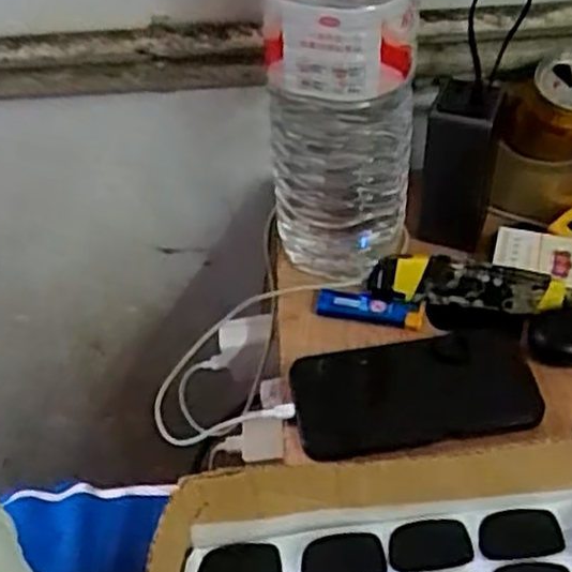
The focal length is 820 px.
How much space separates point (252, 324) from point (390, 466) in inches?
9.49

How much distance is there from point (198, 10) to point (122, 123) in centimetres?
13.0

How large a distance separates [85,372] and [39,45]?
1.547 feet

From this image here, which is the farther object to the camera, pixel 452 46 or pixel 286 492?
pixel 452 46

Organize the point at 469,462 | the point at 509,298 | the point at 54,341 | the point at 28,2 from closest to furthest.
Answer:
the point at 469,462
the point at 509,298
the point at 28,2
the point at 54,341

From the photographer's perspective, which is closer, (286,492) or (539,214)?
(286,492)

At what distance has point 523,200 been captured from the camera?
2.284 feet

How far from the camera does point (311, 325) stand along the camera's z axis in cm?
63.3

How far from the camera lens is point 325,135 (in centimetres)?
54.9

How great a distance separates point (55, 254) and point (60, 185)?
0.302ft

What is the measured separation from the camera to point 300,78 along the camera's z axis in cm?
52.4

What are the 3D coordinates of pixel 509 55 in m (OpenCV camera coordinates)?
(0.186, -0.193, 0.680)

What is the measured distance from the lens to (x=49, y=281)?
0.858 metres

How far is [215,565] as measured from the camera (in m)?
0.484

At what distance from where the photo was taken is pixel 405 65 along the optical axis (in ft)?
1.741

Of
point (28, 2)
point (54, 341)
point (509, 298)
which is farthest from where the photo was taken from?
point (54, 341)

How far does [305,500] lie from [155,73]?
36.0cm

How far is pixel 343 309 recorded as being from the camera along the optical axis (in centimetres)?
63.3

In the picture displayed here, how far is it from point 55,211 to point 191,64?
23.2 centimetres

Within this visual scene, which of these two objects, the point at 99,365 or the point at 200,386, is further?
the point at 99,365

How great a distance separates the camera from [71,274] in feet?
2.800

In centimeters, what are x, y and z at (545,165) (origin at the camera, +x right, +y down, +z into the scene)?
(21.1, -9.8, 66.5)

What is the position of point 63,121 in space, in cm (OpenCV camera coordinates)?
(-19.4, -14.3, 71.2)
